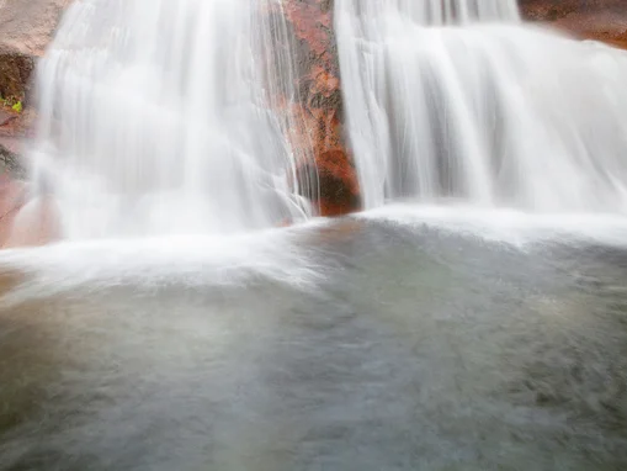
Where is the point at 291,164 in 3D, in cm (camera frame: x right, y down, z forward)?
(-30, -99, 686)

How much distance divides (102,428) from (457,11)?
9.63 meters

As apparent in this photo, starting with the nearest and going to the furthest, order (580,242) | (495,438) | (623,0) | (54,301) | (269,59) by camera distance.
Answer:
1. (495,438)
2. (54,301)
3. (580,242)
4. (269,59)
5. (623,0)

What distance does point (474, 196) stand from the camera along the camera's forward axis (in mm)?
7198

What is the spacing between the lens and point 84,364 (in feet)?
10.9

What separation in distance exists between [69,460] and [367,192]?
5.28 meters

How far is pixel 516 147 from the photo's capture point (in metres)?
7.42

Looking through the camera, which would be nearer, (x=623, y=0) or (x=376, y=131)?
(x=376, y=131)

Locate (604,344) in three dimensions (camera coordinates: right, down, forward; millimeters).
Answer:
(2092, 783, 3499)

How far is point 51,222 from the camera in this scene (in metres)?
5.88

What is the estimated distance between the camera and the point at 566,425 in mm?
2674

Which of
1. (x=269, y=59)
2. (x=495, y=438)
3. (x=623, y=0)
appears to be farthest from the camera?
(x=623, y=0)

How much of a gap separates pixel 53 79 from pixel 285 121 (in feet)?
10.2

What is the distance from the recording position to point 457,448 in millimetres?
2545

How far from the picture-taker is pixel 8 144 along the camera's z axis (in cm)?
615

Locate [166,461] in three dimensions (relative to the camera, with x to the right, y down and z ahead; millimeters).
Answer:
(-734, 1134, 2495)

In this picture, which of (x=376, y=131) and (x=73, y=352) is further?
(x=376, y=131)

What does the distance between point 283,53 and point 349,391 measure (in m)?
5.37

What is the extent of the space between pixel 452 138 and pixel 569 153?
73.0 inches

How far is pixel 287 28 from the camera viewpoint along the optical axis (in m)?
7.05

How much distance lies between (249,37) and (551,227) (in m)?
4.89

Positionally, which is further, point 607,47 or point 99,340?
point 607,47

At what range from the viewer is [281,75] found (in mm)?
6981
